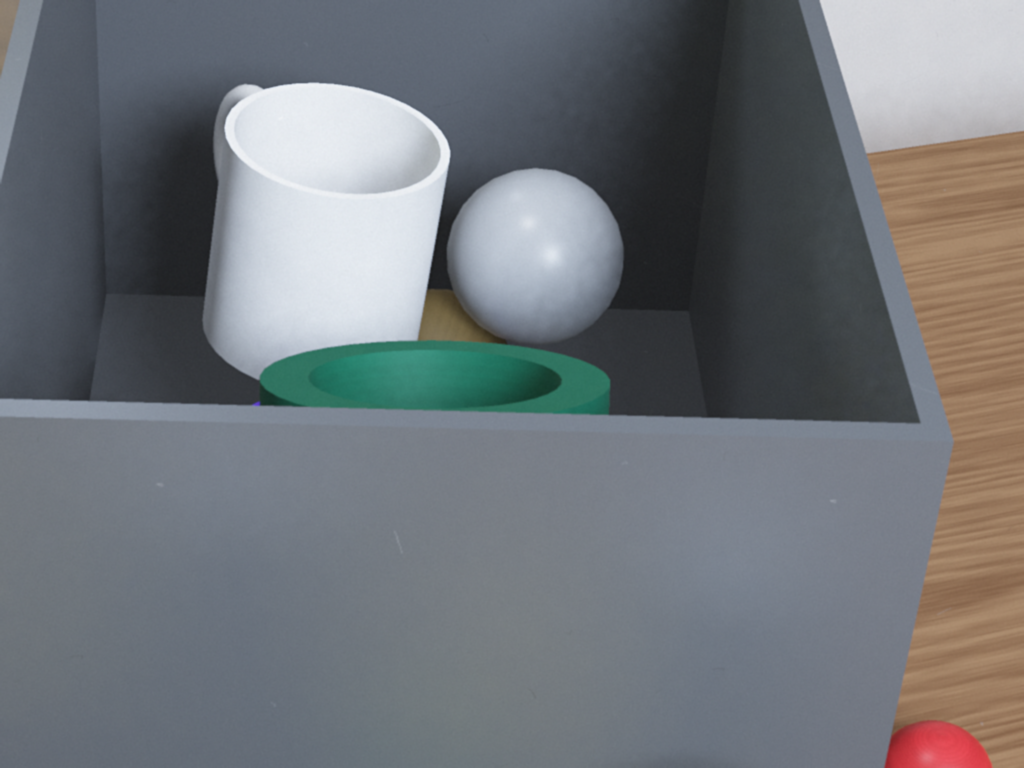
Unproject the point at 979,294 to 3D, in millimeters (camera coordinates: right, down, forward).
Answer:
(205, -39, 1093)

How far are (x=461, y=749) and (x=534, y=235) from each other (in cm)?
27.0

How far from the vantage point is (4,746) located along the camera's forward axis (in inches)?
26.93

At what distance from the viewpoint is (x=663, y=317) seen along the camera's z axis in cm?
105.8

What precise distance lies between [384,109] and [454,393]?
160 millimetres

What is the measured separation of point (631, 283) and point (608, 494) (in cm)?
41.9

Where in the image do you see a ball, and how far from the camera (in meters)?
[535, 256], 0.911 meters

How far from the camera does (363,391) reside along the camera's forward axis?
2.558ft

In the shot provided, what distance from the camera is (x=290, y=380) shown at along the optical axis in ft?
2.430

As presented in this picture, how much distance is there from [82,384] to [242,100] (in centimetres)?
13.9

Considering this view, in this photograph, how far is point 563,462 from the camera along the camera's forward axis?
63.4cm

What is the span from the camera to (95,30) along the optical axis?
0.967 meters

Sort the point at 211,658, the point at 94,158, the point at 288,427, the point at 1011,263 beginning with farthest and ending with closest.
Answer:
the point at 1011,263 > the point at 94,158 > the point at 211,658 > the point at 288,427

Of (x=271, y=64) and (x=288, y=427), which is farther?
(x=271, y=64)

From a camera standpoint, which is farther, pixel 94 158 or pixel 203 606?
pixel 94 158

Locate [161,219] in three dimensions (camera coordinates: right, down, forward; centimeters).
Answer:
(-14.4, -6.7, 102.4)

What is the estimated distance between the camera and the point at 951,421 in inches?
39.99

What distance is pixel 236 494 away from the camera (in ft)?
2.085
